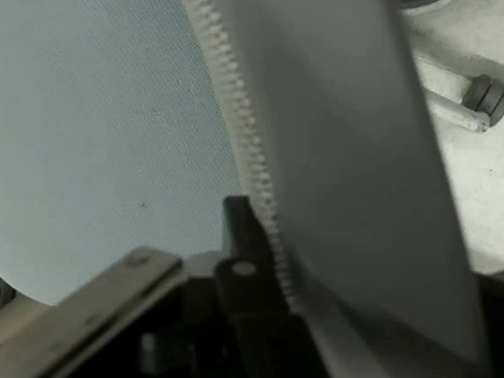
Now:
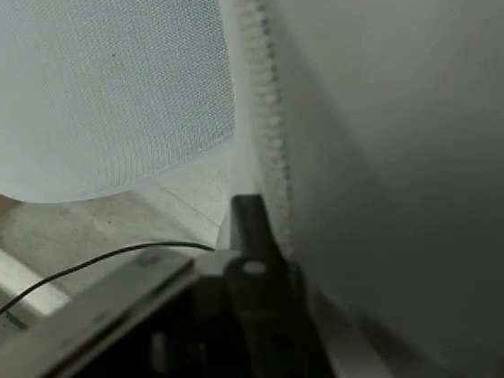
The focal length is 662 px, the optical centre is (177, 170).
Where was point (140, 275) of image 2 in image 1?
on the gripper
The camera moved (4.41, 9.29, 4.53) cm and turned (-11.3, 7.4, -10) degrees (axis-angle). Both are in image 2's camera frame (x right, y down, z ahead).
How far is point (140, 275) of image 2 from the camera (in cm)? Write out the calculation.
In image 1: it moves with the camera, so can't triangulate
Depth by eye ~ 12.6 cm
